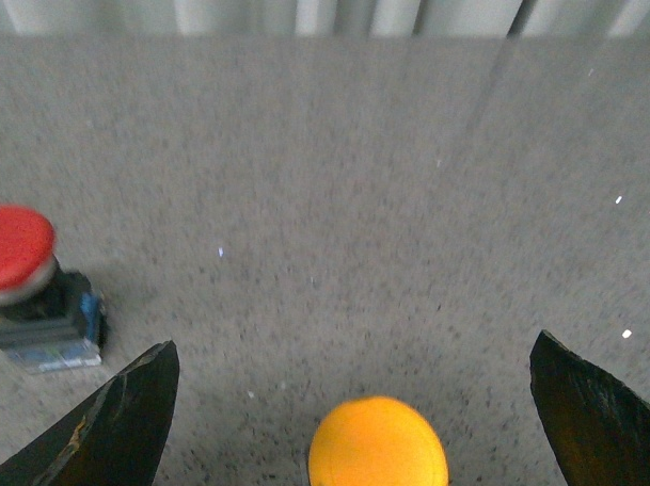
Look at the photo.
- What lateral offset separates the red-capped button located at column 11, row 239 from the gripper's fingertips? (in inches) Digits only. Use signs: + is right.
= -4
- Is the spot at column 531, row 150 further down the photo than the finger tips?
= no
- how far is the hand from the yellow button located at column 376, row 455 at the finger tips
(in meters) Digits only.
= 0.04
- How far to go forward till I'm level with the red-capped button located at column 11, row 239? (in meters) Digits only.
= 0.05
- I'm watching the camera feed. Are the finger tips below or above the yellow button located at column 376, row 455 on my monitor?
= above
